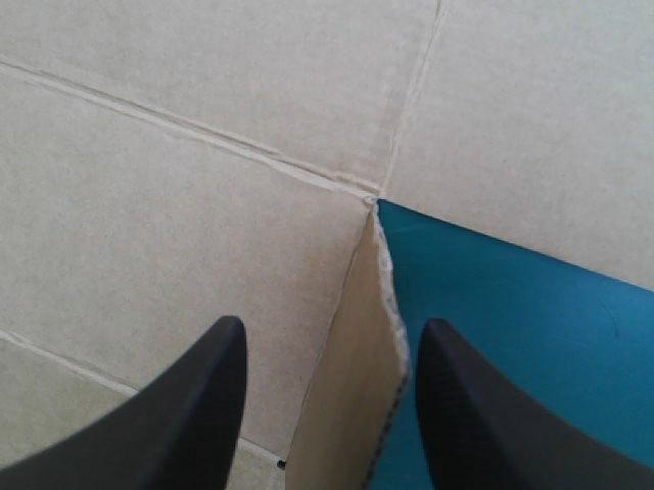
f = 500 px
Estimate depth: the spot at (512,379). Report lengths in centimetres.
about 16.1cm
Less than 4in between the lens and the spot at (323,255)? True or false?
false
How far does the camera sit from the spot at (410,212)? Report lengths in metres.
about 0.157m
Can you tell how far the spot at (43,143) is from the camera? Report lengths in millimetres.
about 182mm
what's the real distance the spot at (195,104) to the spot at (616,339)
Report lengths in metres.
about 0.149m
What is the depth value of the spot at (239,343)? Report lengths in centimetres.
about 11.0cm
